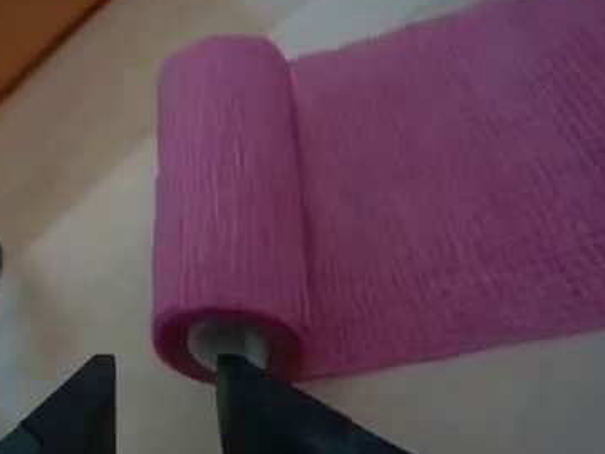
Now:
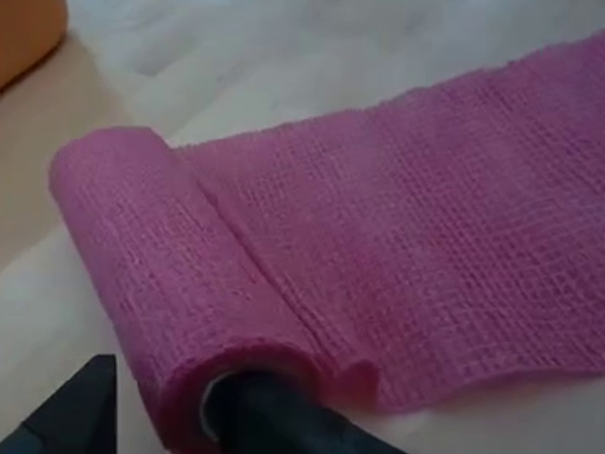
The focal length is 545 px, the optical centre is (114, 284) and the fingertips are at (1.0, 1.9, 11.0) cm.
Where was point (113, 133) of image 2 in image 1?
[221, 43]
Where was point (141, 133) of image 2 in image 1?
[249, 44]
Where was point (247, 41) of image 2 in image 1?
out of view
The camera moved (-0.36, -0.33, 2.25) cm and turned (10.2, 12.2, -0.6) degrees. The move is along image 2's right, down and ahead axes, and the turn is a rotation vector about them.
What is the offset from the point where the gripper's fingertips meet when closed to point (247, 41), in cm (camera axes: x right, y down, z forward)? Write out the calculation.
Same point in image 1: out of view, so can't triangulate
Depth ≈ 21.6 cm
Right of the camera = (x − centre x) × depth ÷ focal length = (247 − 114) × 21.6 ÷ 545 = 5.3 cm
Down from the camera = (y − centre y) × depth ÷ focal length = (41 − 284) × 21.6 ÷ 545 = -9.6 cm
Offset = (right, down, depth) − fingertips = (5.3, -9.6, 21.6) − (1.0, 1.9, 11.0) = (4.3, -11.5, 10.6) cm
Would the fingertips close on that exact spot? no
